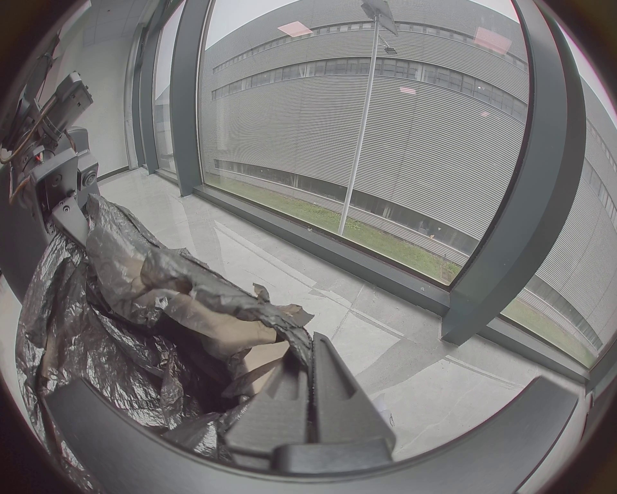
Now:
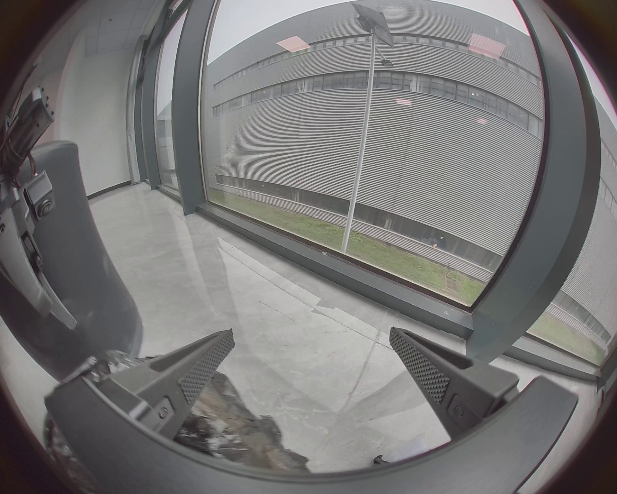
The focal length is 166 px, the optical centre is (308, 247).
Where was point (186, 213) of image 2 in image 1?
[183, 195]
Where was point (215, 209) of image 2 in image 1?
[211, 191]
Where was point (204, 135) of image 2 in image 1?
[202, 120]
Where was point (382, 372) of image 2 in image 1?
[354, 337]
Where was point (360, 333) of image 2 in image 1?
[336, 301]
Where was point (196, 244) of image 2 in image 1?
[192, 222]
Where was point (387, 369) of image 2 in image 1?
[358, 335]
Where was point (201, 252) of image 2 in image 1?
[196, 229]
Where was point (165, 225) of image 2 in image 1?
[164, 206]
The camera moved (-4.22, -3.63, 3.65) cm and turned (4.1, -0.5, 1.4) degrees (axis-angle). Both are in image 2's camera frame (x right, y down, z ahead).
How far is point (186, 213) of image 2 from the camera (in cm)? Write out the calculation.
Same point in image 1: (183, 195)
Lens distortion: too large to triangulate
Depth by eye ≈ 79.5 cm
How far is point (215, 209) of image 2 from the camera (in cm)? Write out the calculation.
Same point in image 1: (211, 191)
Lens distortion: too large to triangulate
Depth by eye ≈ 78.9 cm
